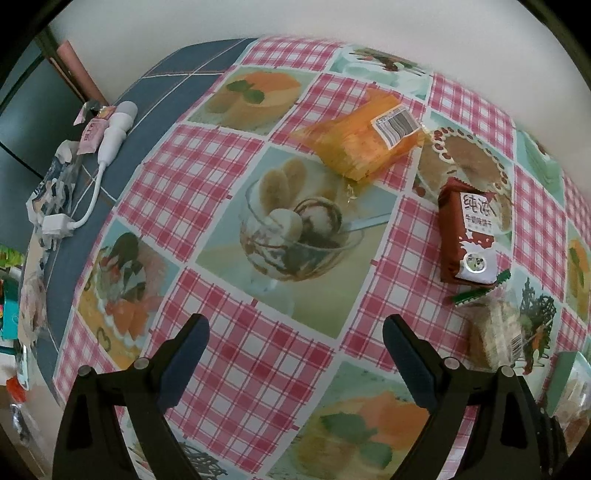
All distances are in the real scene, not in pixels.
I want to know how far pixel (354, 298) is from pixel (133, 235).

approximately 7.5 inches

Tell me the distance from the viewpoint to pixel (353, 185).

approximately 6.3 inches

Camera distance of pixel (337, 308)?

approximately 5.4 inches

